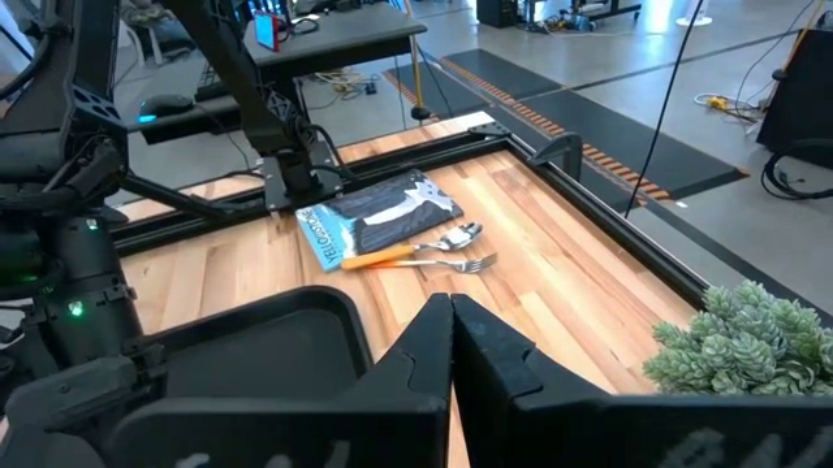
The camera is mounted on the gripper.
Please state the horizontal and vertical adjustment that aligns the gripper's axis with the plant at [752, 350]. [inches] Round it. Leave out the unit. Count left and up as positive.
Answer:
[-8, -4]
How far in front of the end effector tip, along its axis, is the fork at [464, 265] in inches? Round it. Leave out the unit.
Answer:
15
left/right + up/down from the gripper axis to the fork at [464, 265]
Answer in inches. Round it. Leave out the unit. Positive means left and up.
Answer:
[-2, -7]
